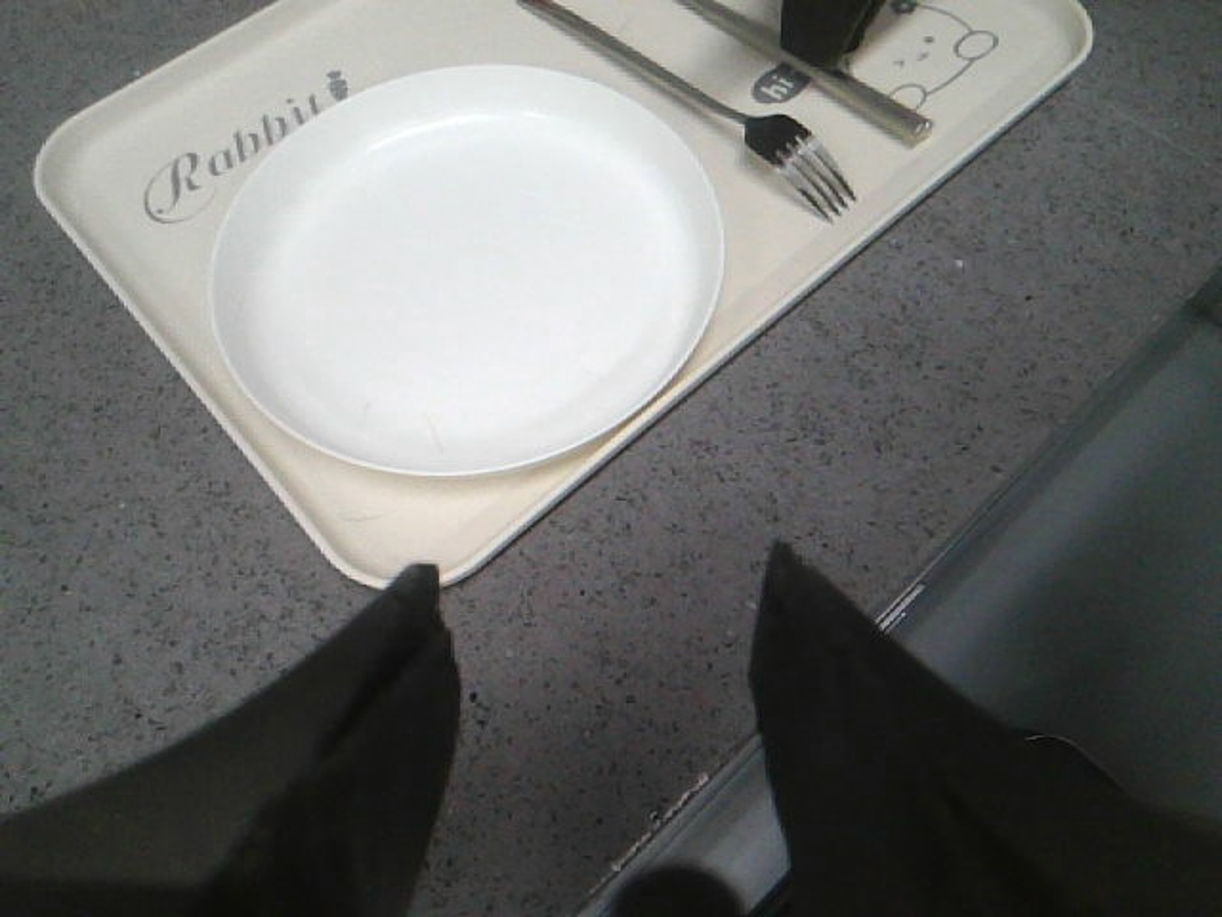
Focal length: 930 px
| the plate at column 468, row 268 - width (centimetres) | 18.4 |
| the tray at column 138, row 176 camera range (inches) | 15.2 |
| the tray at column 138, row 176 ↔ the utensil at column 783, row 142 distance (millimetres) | 260 |
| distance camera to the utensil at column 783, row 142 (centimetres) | 35.7 |
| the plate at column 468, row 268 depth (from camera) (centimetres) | 35.3 |
